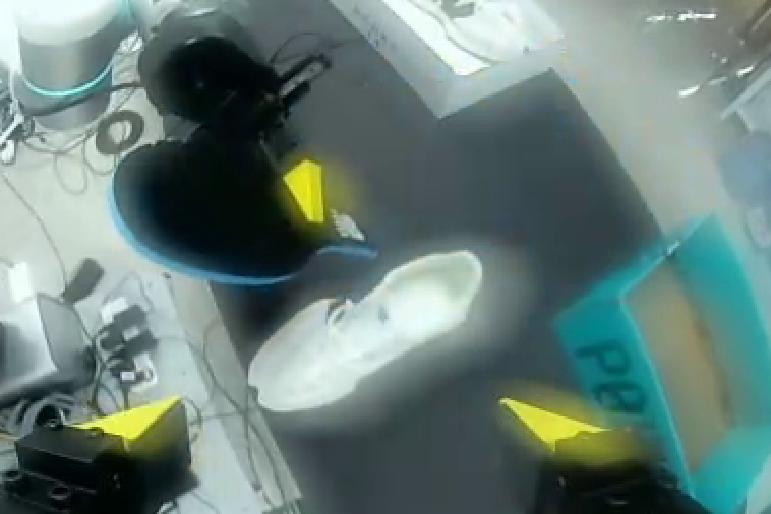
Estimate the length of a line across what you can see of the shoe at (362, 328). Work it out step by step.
Real size ≈ 28.0 cm
Opposite edges: (257, 394), (477, 258)
Apparent size = √((477 - 257)² + (394 - 258)²) = 259 px
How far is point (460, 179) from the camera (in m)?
0.61
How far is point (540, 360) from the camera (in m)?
0.53
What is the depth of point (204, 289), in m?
1.24
